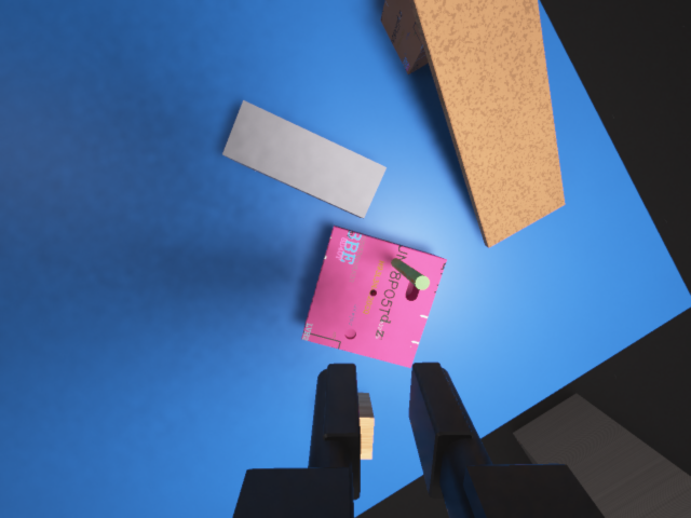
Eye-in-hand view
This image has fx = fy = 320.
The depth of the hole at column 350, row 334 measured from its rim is 0.4 centimetres.
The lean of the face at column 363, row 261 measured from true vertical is 90 deg.
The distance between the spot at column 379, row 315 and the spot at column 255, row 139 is 13.3 centimetres.
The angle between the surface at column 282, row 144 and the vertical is 90 deg.
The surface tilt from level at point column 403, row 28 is 90 deg.
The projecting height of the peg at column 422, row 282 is 6.1 centimetres.
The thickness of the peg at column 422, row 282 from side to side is 0.6 centimetres.
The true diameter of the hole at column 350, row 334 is 0.7 centimetres.
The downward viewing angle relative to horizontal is 82 deg.
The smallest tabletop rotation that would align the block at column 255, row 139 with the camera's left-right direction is 24 deg.
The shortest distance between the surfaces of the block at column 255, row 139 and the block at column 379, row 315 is 1.0 centimetres.
